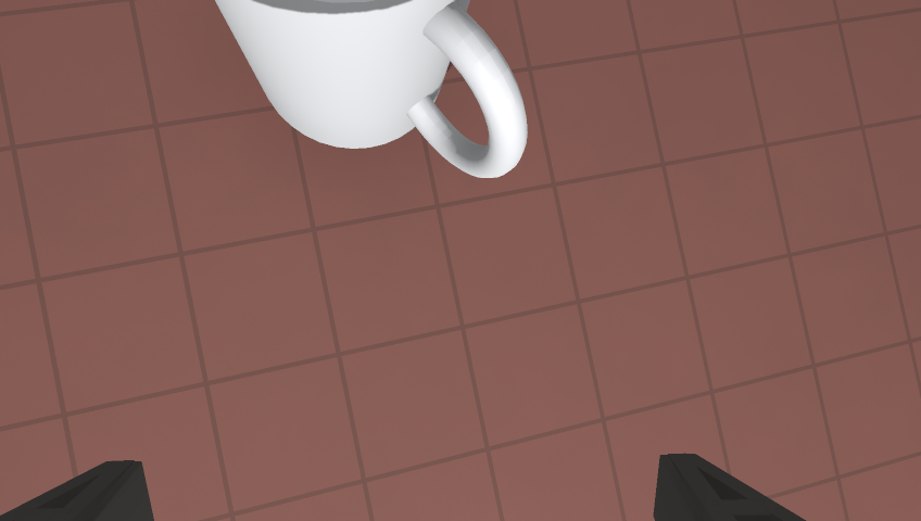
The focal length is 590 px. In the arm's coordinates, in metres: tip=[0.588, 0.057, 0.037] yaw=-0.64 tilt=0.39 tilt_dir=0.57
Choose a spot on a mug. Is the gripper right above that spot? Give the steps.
Mug: at (380, 73)
Going straight down, the gripper lands at: (386, 380)
Offset right in the picture ≈ -0.003 m
Offset up in the picture ≈ 0.089 m
Picture right, in the arm's axes = (cos(yaw), sin(yaw)) = (cos(-0.64), sin(-0.64)) = (0.802, -0.597)
Picture up, in the arm's axes = (-sin(yaw), cos(yaw)) = (0.597, 0.802)
Move = offset right · picture right + offset up · picture up = -0.003 · (0.802, -0.597) + 0.089 · (0.597, 0.802) = (0.051, 0.073) m
Goal = tip + move = (0.588, 0.057) + (0.051, 0.073) = (0.639, 0.130) m
Length of the move = √(0.051² + 0.073²) = 0.089 m
Lined up (within 0.02 m)? 0.089 ≥ 0.02, so no
